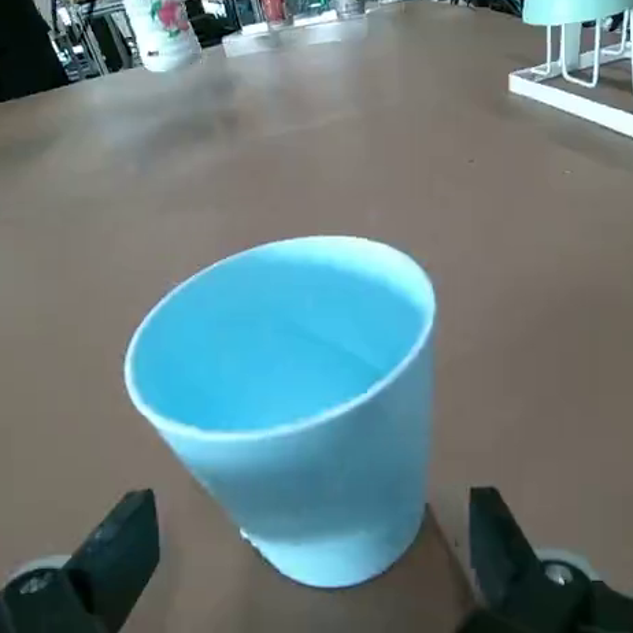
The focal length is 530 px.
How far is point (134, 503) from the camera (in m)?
0.129
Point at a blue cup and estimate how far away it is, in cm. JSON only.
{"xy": [280, 367], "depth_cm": 16.6}
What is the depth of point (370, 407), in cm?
10.6
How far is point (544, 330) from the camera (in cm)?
23.0
